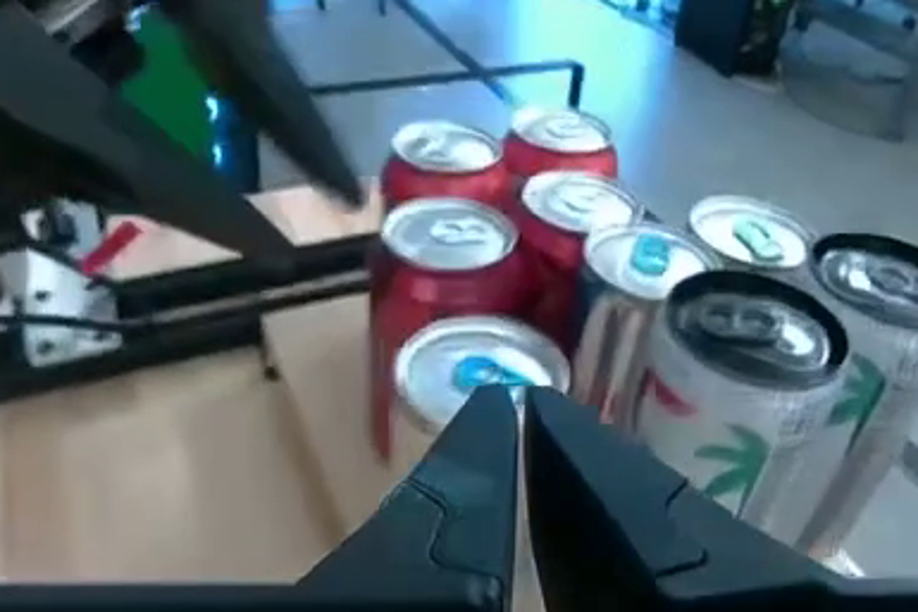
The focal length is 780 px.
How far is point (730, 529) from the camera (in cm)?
6.6
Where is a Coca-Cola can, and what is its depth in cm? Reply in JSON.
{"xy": [447, 155], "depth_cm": 37.1}
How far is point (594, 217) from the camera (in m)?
0.33
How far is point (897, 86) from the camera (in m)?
3.16
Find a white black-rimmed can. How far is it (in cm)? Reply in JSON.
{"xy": [902, 298], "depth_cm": 24.5}
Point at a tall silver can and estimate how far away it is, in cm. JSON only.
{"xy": [747, 339], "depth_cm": 22.3}
